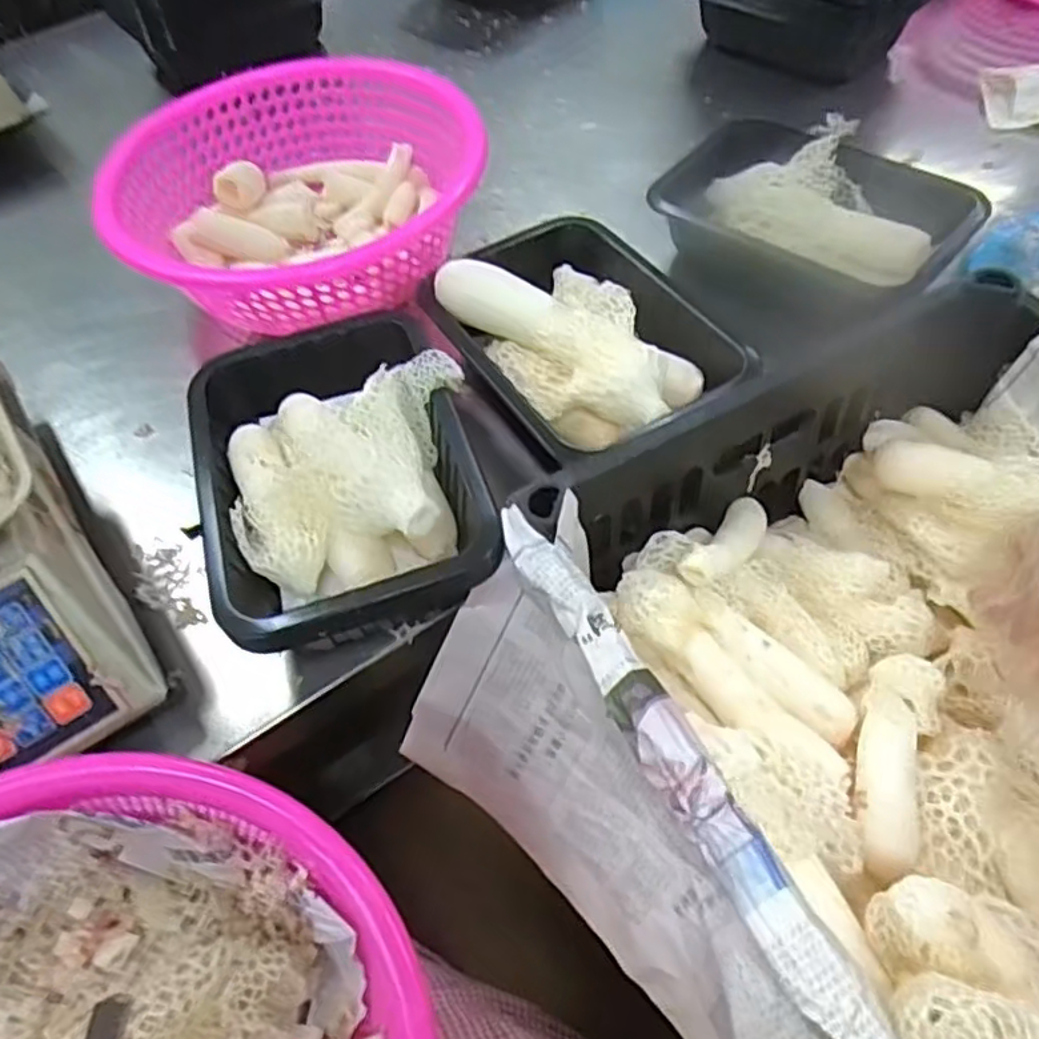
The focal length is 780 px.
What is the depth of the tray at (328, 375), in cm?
47.6
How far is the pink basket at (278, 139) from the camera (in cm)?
61.7
